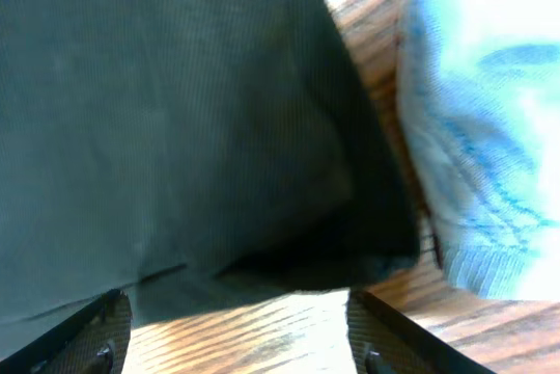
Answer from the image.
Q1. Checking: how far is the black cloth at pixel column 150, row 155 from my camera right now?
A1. 9.5 cm

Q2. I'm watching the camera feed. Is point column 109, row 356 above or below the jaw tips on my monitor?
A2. Below

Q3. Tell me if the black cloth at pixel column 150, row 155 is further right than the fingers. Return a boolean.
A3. False

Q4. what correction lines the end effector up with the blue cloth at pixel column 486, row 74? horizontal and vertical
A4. 4.7 cm to the right, 6.4 cm up

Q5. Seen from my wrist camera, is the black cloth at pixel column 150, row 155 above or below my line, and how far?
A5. 3.9 cm up

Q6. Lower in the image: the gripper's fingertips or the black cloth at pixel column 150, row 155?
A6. The gripper's fingertips

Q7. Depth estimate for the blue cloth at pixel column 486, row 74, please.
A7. 6.2 cm

